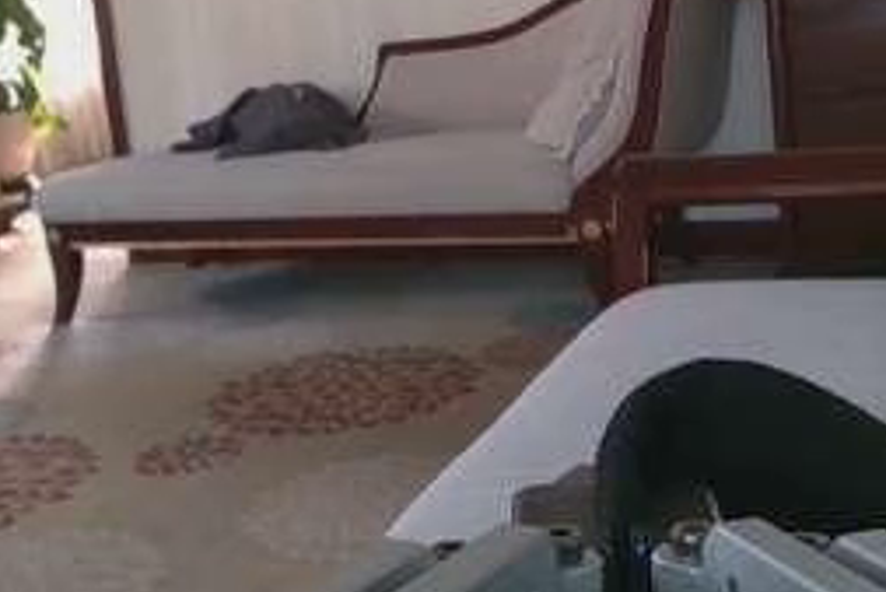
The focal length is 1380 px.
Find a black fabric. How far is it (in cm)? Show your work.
Position in the image: (285, 117)
Edges: (189, 127), (353, 112)
Size in the image = sqrt((353 - 189)^2 + (127 - 112)^2) = 165 px
True size ≈ 48.0 cm
Distance from the camera = focal length * true size / size in the image = 1380 * 48.0 / 165 = 401.5 cm
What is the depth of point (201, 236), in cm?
351.1
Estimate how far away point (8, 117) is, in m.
5.236
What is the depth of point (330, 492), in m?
2.313
